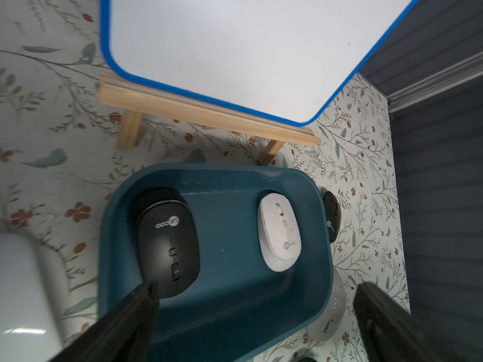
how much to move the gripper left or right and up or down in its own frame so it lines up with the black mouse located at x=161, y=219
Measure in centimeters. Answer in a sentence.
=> To line the gripper up with the black mouse located at x=161, y=219 in its own frame, it should move 8.6 cm to the left and 3.6 cm down.
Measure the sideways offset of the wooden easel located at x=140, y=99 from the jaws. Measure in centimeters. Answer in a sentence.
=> For the fingers to line up with the wooden easel located at x=140, y=99, the hand should shift 8.3 cm to the left.
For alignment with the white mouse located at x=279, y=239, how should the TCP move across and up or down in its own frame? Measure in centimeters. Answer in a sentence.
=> To line the gripper up with the white mouse located at x=279, y=239 in its own frame, it should move 3.4 cm to the right and 10.5 cm down.
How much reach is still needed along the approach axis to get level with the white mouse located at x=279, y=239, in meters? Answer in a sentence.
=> Along the tool axis, the white mouse located at x=279, y=239 sits beyond the tool tip by 0.145 m.
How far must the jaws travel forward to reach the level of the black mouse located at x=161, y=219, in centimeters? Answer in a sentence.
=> Projected onto the approach axis, the distance from the fingertips to the black mouse located at x=161, y=219 comes to 9.5 cm.
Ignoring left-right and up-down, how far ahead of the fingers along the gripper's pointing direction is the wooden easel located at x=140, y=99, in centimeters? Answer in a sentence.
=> Depth-wise, along the approach, the wooden easel located at x=140, y=99 lies in front of the fingers by 9.8 cm.
